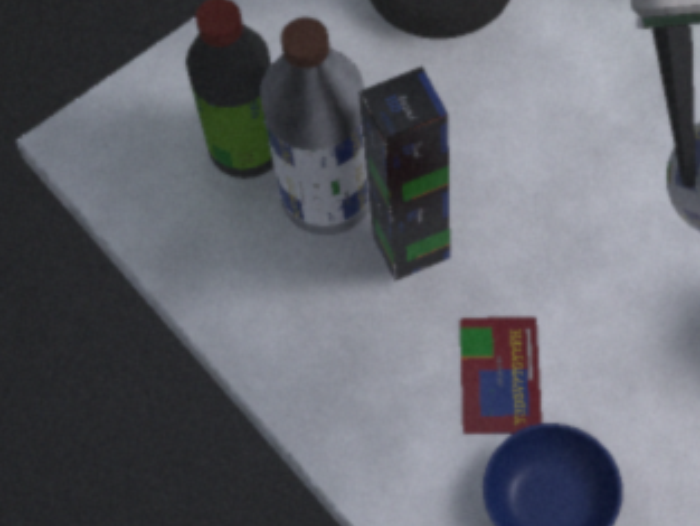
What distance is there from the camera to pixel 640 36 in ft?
4.20

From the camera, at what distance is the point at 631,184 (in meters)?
1.23

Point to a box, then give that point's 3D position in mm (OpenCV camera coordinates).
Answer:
(408, 171), at (37, -58, 1071)

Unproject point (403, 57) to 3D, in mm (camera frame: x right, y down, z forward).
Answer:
(41, -156, 1285)

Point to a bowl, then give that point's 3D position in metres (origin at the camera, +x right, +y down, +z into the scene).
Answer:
(553,491), at (0.134, 0.151, 1.123)

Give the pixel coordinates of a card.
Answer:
[499,374]

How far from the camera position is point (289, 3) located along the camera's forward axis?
51.68 inches

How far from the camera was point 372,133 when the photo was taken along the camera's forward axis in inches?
41.41

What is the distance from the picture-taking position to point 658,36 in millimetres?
842

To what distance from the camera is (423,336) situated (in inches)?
46.53

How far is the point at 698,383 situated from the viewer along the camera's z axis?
1154mm

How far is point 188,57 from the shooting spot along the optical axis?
115.0 centimetres
